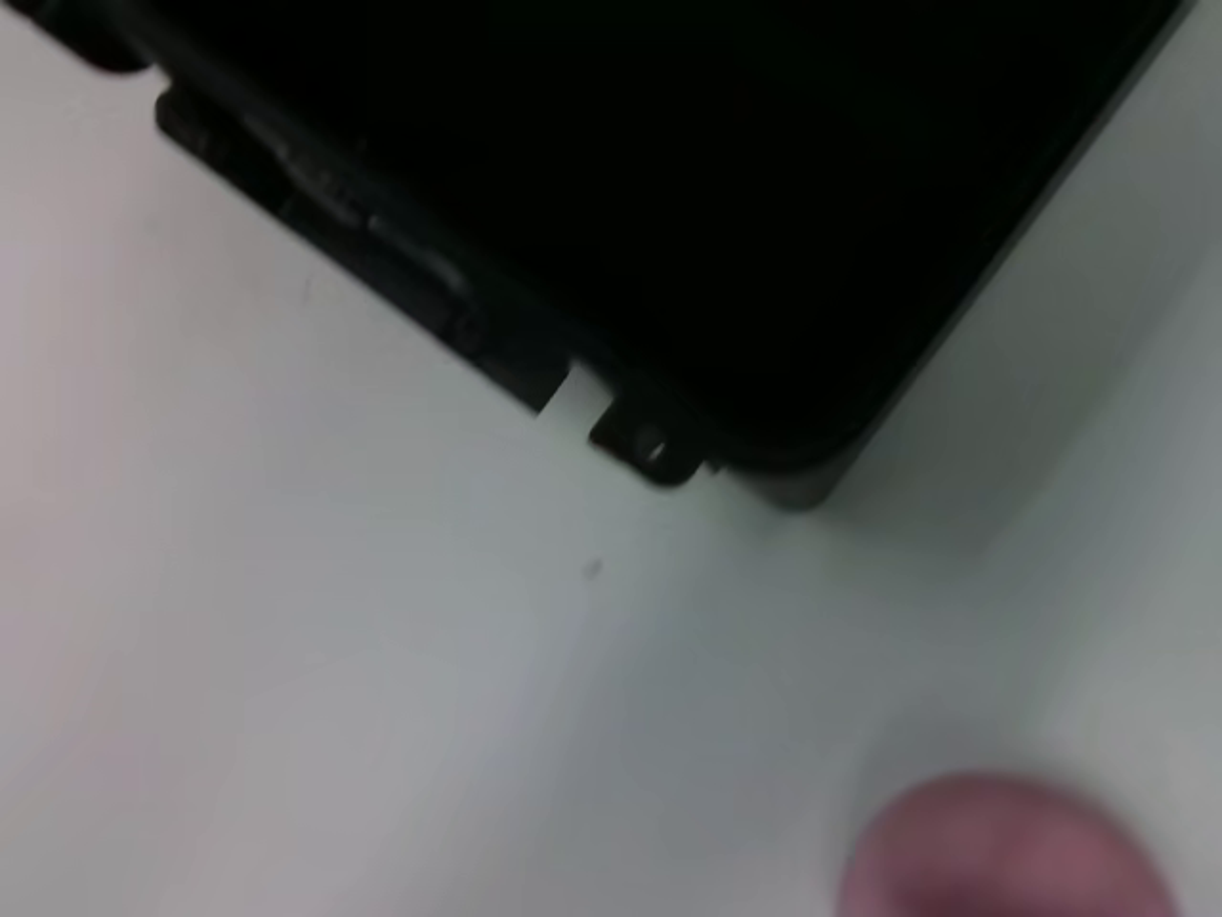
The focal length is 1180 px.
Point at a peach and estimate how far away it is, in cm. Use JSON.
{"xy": [1003, 862], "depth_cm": 24.6}
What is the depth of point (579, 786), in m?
0.296
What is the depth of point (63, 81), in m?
0.380
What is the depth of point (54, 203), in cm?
37.0
